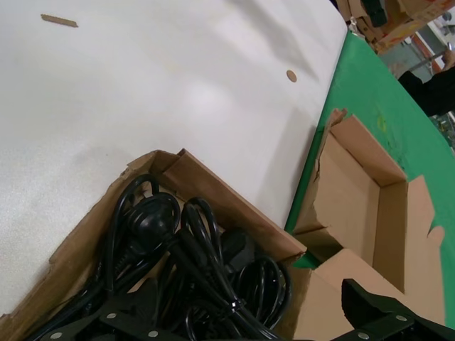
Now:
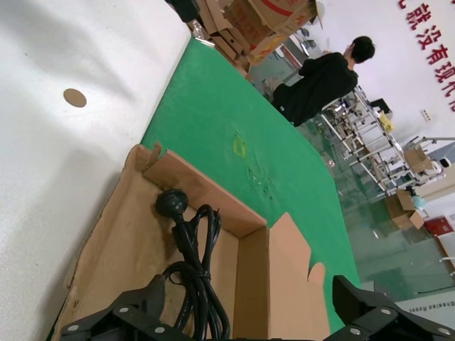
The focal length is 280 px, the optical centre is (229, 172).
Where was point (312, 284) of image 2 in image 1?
[431, 240]
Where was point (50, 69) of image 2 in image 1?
[279, 57]
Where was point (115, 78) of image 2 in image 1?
[308, 64]
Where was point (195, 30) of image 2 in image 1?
[351, 25]
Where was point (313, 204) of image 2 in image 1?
[437, 184]
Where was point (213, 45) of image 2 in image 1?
[364, 37]
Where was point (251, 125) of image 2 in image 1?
[390, 108]
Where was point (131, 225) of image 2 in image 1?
[324, 157]
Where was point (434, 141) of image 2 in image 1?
out of view
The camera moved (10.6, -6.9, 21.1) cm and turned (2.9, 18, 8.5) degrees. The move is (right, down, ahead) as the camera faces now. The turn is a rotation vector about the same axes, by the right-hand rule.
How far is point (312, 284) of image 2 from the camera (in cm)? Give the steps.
Match in image 1: (431, 240)
Lens distortion: small
Without the rotation = (431, 240) rotated by (-2.9, -18, -8.5) degrees = (328, 223)
Shift in y = 223 - 284 = -61 px
Pixels from centre = 223 - 172 = 51 px
Depth = (focal length * move down - pixels from centre * move ahead) / shift = (280 * (-6.9) - 51 * 21.1) / (-61) = (-1932 - 1076.1) / (-61) = -3008.1 / (-61) = 49.3 cm
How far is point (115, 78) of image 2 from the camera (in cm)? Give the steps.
Match in image 1: (308, 64)
Lens distortion: small
Without the rotation = (308, 64) rotated by (-2.9, -18, -8.5) degrees = (203, 79)
Shift in x = 203 - 115 = 88 px
Pixels from centre = 203 - 229 = -26 px
Depth = (focal length * move right - pixels from centre * move ahead) / shift = (280 * 10.6 - (-26) * 21.1) / 88 = (2968 - (-548.6)) / 88 = 3516.6 / 88 = 40.0 cm
